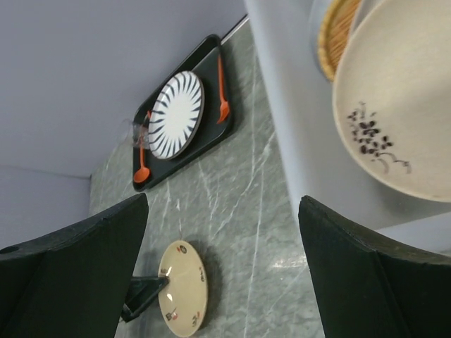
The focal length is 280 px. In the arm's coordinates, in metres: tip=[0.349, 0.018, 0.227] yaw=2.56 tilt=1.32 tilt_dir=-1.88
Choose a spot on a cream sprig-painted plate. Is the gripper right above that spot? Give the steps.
Cream sprig-painted plate: at (184, 299)
Spot straight below the gripper: (375, 231)
Gap right in the image ~ -0.320 m
Gap up in the image ~ -0.094 m
Image right, in the arm's axes = (cos(yaw), sin(yaw)) = (cos(2.56), sin(2.56)) = (-0.836, 0.549)
Image up, in the arm's axes = (-sin(yaw), cos(yaw)) = (-0.549, -0.836)
Move = gap right * image right + gap up * image up = -0.320 * (-0.836, 0.549) + (-0.094) * (-0.549, -0.836) = (0.319, -0.097) m
Target = tip + move = (0.349, 0.018) + (0.319, -0.097) = (0.668, -0.079) m
Distance to move = sqrt(0.319**2 + (-0.097)**2) = 0.333 m
Lined up (within 0.02 m)? 0.333 >= 0.02, so no
